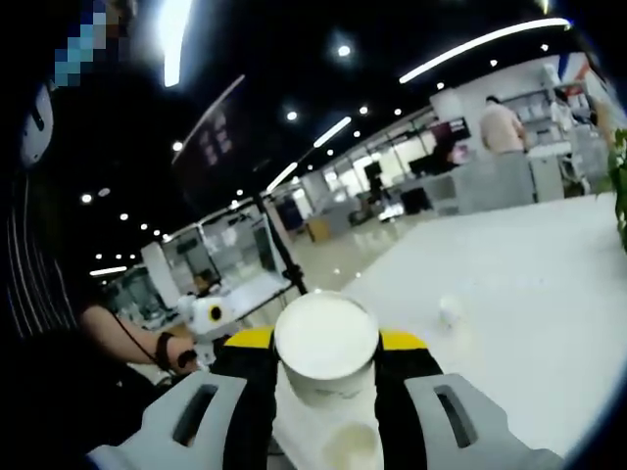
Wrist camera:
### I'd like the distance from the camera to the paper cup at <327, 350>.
0.09m

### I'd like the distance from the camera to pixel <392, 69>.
2.67m

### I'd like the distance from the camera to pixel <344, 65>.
2.37m

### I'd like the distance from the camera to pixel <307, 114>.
3.55m

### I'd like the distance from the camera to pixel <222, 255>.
5.48m

